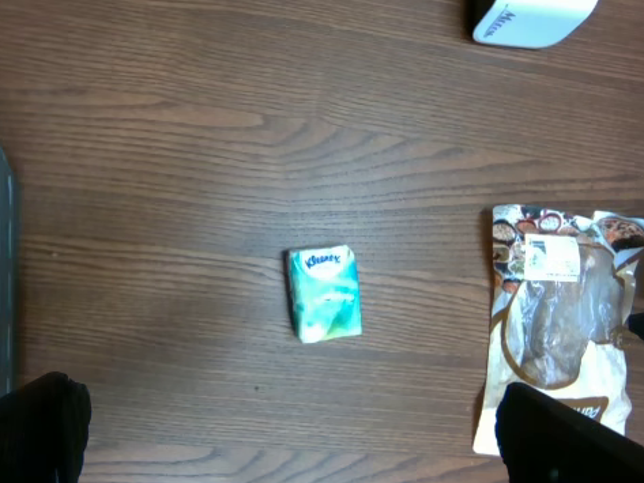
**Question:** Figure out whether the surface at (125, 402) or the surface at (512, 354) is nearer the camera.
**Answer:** surface at (125, 402)

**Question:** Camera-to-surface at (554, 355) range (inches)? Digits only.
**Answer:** 17.1

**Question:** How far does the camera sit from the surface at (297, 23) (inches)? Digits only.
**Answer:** 15.3

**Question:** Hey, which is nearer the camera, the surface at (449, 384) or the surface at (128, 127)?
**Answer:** surface at (128, 127)

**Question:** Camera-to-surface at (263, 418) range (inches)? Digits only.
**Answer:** 14.7

